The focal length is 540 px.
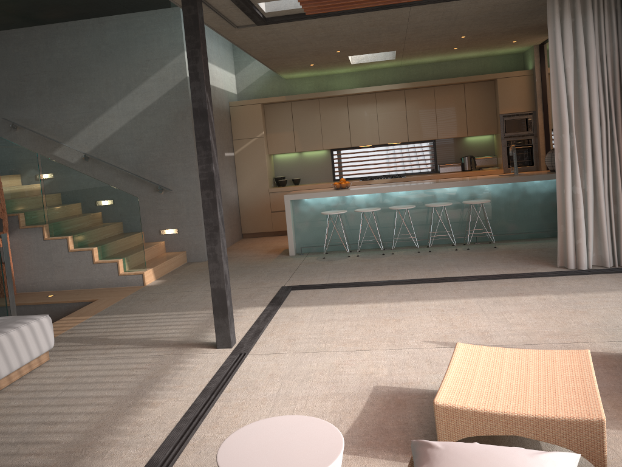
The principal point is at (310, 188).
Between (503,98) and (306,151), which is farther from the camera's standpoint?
(306,151)

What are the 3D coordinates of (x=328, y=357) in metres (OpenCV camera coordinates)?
(0.13, 1.22, 3.88)

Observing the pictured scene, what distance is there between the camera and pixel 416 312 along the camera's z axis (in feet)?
15.5

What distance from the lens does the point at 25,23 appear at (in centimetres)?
826

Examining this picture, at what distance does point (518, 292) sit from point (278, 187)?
18.8 ft

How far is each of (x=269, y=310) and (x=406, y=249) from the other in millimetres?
3025

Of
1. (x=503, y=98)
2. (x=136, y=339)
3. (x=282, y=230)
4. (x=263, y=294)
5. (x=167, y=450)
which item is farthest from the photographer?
(x=282, y=230)

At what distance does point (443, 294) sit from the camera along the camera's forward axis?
5.25 metres

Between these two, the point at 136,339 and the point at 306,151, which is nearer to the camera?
the point at 136,339

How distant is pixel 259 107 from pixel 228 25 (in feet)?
13.0

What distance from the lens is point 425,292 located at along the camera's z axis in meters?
5.38

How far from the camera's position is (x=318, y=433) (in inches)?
81.5

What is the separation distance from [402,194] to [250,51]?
2961 mm

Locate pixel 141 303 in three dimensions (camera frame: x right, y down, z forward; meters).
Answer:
(-1.85, 1.26, 5.86)

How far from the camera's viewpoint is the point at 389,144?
1034cm

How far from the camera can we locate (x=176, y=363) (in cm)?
397

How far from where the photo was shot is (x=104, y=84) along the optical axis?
26.7 feet

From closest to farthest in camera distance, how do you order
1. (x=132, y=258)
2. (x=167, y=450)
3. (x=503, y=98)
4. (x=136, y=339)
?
(x=167, y=450), (x=136, y=339), (x=132, y=258), (x=503, y=98)

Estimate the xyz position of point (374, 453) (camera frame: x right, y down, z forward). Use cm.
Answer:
(31, 128, 260)

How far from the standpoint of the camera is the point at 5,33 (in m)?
8.29

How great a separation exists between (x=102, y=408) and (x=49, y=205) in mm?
4342

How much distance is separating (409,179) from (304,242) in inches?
103

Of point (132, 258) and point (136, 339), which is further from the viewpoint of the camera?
point (132, 258)
